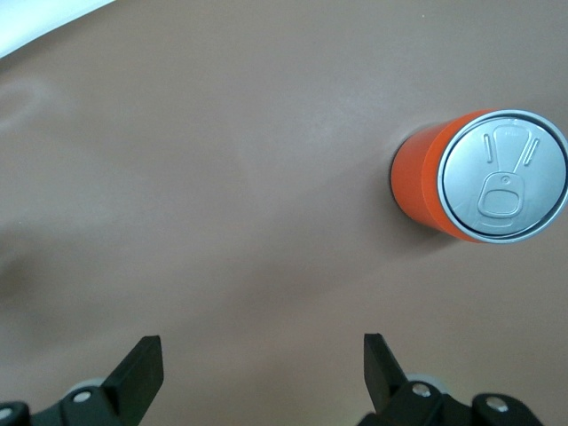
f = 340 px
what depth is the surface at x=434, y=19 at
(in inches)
23.4
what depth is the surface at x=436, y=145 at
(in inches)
17.8
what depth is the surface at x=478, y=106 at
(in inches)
24.0
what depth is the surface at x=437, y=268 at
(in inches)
25.7
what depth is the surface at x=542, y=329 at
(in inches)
25.8
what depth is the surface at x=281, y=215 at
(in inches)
25.7
